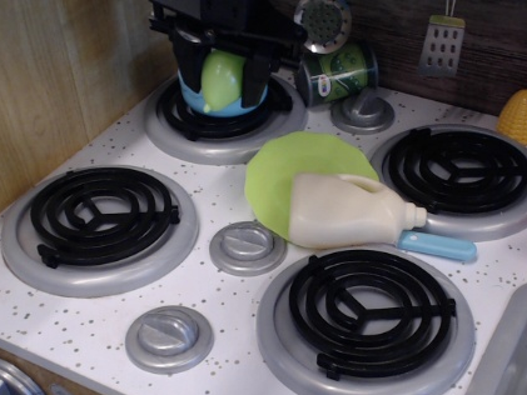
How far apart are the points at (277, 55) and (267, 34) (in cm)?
1.9
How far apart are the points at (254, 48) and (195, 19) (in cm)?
4.1
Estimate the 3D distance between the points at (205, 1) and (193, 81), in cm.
7.3
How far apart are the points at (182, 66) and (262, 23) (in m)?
0.067
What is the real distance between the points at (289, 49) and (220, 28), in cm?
4.8
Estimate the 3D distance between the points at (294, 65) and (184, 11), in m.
0.075
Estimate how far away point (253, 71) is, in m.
0.491
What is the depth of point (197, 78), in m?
0.525
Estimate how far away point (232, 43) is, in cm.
48.7
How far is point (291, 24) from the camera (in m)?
0.475
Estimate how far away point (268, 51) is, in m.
0.482
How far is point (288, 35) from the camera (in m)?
0.471
